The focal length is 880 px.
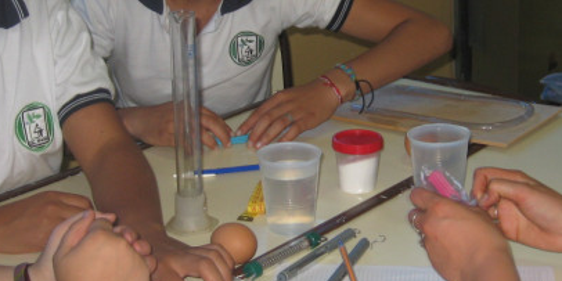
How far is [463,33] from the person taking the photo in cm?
359

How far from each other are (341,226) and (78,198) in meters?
0.40

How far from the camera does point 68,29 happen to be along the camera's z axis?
5.52ft

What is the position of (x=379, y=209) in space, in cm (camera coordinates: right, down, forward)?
(15, 11, 136)

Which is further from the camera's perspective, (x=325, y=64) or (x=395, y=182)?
(x=325, y=64)

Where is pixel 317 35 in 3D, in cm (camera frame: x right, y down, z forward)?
(13, -38, 316)

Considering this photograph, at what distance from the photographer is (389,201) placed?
1391mm

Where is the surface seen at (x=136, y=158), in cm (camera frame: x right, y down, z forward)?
(-24, 3, 149)

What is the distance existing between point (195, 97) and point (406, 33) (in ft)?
3.04

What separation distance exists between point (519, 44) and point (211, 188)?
2258 millimetres

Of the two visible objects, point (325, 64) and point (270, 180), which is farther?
point (325, 64)

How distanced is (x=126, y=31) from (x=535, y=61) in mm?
2071

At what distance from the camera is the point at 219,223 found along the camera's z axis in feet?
4.39

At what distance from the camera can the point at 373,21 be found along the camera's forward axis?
218 cm

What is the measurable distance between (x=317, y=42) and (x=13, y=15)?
1.68 meters

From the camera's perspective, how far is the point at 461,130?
1.43 metres

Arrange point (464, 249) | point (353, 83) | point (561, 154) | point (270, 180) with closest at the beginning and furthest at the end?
1. point (464, 249)
2. point (270, 180)
3. point (561, 154)
4. point (353, 83)

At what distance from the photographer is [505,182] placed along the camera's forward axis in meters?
1.28

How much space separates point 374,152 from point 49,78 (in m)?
0.64

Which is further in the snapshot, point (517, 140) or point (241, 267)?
point (517, 140)

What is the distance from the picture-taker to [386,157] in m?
1.57

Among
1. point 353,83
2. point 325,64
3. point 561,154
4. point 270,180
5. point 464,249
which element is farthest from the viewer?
point 325,64

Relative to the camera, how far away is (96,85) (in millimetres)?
1640
